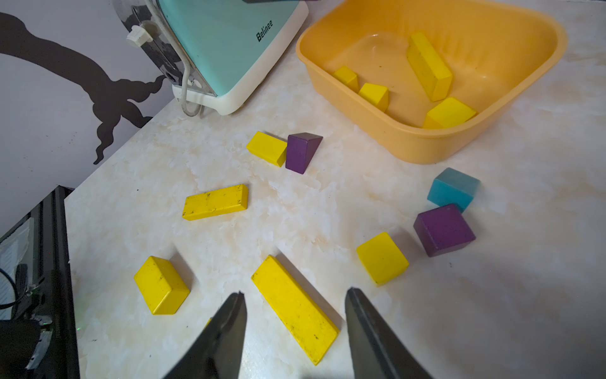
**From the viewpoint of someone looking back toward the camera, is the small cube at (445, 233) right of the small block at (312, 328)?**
No.

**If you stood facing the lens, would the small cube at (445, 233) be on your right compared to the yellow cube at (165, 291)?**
No.

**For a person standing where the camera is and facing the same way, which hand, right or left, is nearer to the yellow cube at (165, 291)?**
Left.

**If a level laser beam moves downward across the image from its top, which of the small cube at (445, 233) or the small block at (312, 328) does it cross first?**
The small cube.

